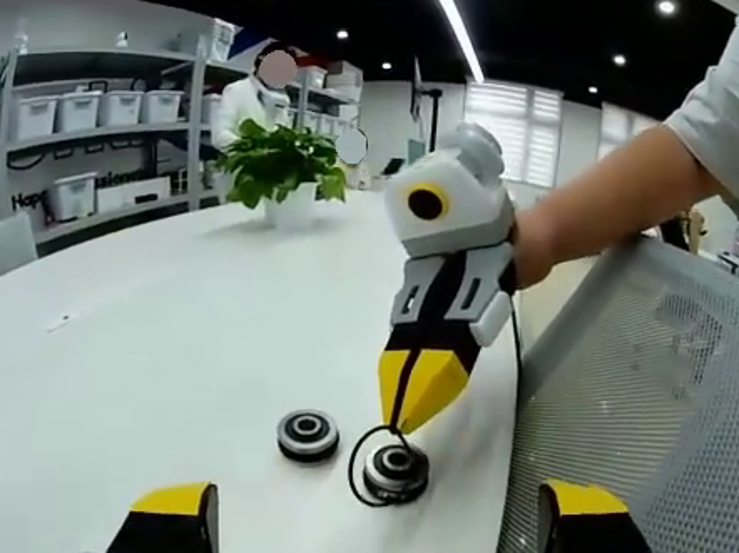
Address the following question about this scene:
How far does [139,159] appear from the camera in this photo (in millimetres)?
2337

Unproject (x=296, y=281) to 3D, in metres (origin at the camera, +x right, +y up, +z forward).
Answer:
(-0.115, -0.006, 0.553)

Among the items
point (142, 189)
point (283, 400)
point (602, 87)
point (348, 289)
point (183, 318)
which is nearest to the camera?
point (283, 400)

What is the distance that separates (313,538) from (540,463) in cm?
18.4

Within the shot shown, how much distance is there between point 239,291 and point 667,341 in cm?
51.6

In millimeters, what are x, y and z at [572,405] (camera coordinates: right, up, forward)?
(172, -105, 250)

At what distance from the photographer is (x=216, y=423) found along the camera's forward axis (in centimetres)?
24.3

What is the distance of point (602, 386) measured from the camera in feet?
0.749

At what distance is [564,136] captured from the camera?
179.19 inches

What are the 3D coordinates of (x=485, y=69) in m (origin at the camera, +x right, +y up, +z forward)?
(1.699, 3.290, 4.619)

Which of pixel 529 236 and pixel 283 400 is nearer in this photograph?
pixel 529 236

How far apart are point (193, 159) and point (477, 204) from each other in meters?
2.661

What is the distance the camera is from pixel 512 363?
1.165 ft

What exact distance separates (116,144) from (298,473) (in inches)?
114.02

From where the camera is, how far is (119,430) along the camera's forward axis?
21.7 cm

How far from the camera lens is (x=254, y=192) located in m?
0.883

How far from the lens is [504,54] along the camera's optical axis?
4002 mm

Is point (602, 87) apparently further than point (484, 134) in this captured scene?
Yes

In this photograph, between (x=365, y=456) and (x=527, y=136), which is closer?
(x=365, y=456)

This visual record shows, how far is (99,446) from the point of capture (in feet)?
0.639

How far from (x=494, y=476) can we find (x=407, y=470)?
6.9 cm

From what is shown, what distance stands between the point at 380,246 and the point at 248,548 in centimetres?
68.6

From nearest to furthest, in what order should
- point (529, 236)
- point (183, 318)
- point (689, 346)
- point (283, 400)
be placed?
1. point (689, 346)
2. point (529, 236)
3. point (283, 400)
4. point (183, 318)
